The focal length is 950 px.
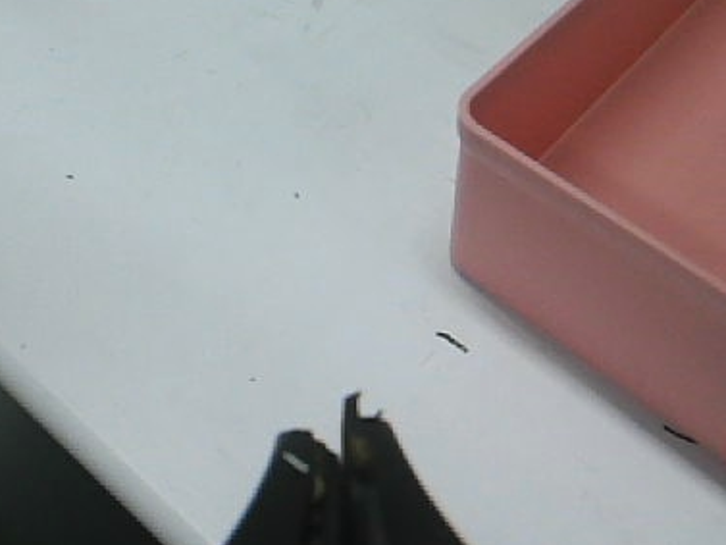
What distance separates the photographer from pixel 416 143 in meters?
0.467

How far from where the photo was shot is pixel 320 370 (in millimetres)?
397

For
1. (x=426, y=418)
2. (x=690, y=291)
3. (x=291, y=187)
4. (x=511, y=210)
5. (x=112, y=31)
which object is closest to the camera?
(x=690, y=291)

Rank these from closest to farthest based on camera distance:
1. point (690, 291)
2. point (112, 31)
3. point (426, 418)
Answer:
1. point (690, 291)
2. point (426, 418)
3. point (112, 31)

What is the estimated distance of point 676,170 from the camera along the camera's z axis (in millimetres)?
462

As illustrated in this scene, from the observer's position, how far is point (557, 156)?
1.514 ft

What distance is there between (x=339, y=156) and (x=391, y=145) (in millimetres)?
27

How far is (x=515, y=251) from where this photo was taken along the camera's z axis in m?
0.380

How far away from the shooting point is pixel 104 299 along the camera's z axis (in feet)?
1.328

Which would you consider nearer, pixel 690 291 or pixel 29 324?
pixel 690 291

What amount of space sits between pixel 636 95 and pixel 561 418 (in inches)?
7.28

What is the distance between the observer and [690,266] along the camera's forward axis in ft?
1.036

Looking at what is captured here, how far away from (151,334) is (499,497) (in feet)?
0.514

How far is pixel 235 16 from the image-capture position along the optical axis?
50.4 cm

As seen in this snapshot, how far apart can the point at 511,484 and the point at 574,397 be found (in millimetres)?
48

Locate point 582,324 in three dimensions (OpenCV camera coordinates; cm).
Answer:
(8.7, 2.1, 38.3)

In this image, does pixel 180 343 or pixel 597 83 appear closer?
pixel 180 343

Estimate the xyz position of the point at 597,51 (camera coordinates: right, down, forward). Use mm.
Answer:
(107, -101, 436)

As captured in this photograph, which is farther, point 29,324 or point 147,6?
point 147,6

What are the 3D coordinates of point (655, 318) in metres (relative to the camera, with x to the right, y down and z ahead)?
(0.105, 0.016, 0.347)

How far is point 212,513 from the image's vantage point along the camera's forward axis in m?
0.361

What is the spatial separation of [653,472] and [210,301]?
194mm
